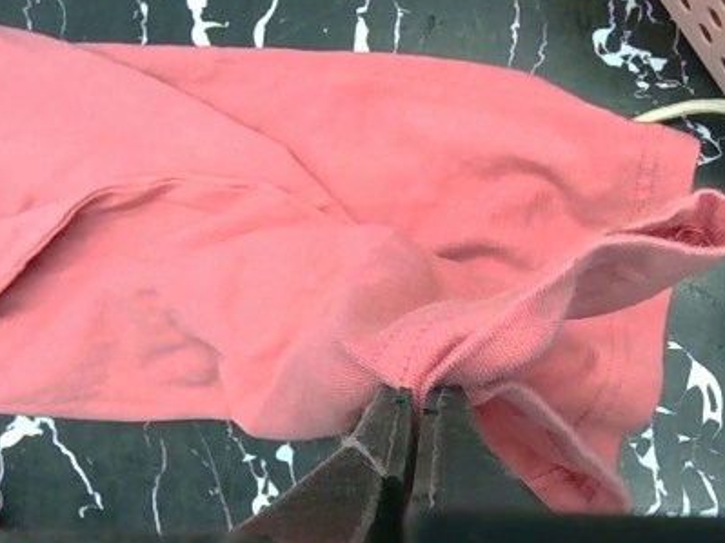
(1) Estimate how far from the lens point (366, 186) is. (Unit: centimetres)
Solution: The distance between the lens and point (366, 186) is 31.8 centimetres.
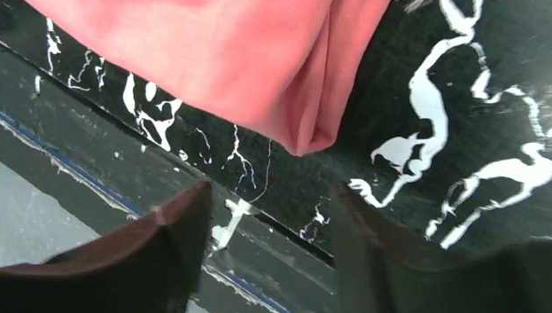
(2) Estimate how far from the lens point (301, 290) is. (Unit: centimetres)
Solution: The distance between the lens and point (301, 290) is 24.5 centimetres.
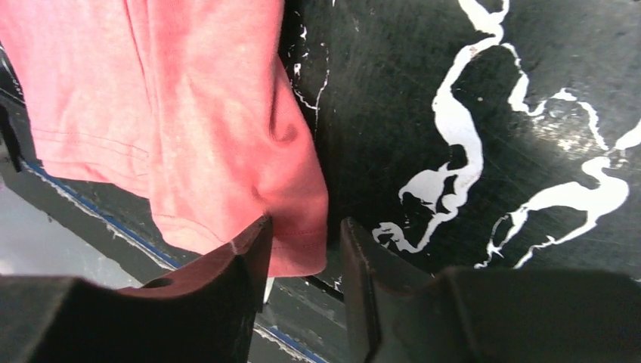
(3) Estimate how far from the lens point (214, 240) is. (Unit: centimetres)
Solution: The distance between the lens and point (214, 240) is 17.2 centimetres.
